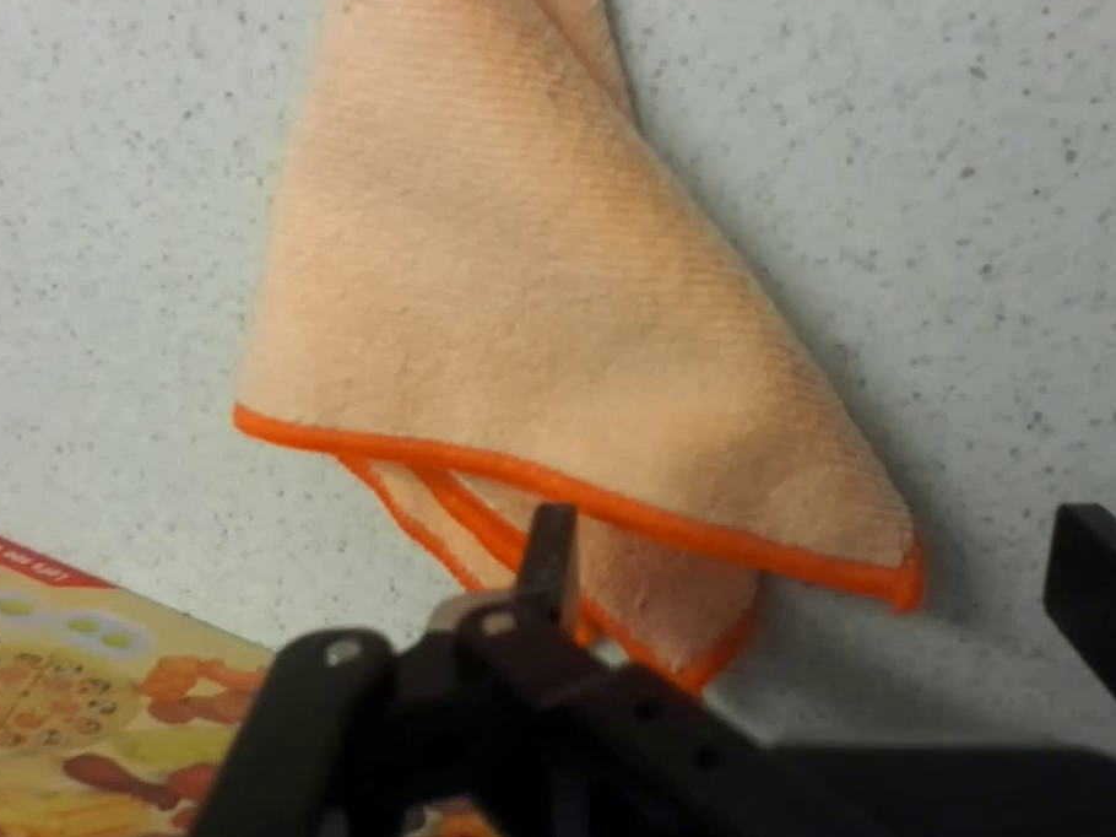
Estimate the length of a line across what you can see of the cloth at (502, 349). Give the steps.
True size ~ 15.0 cm
Edge pixels: (320, 41), (700, 685)
Size in pixels = sqrt((700 - 320)**2 + (685 - 41)**2) = 748 px
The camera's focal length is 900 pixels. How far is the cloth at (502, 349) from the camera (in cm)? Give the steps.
Distance from the camera = focal length * true size / size in pixels = 900 * 15.0 / 748 = 18.0 cm
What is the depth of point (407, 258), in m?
0.175
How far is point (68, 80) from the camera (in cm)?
22.8
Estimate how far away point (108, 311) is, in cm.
24.5
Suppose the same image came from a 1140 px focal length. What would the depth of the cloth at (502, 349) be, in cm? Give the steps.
Distance from the camera = focal length * true size / size in pixels = 1140 * 15.0 / 748 = 22.9 cm
